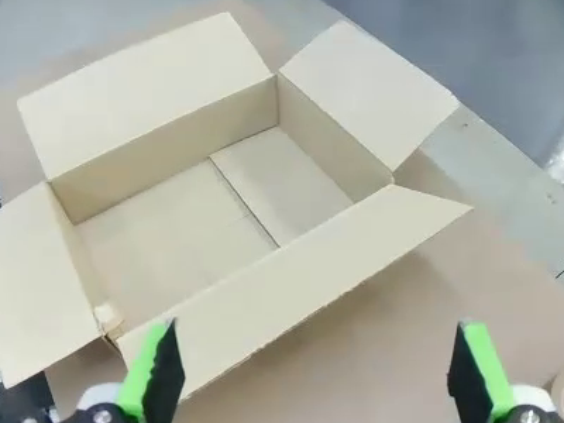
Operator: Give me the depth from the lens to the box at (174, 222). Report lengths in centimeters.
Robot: 67 centimeters.
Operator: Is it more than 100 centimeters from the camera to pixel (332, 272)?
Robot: No.
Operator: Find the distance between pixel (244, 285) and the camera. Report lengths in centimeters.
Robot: 48 centimeters.
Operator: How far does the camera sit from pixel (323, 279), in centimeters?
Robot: 44 centimeters.
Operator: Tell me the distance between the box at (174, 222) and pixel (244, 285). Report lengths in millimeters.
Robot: 221 millimeters.
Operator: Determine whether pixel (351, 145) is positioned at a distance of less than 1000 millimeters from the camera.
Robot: Yes.
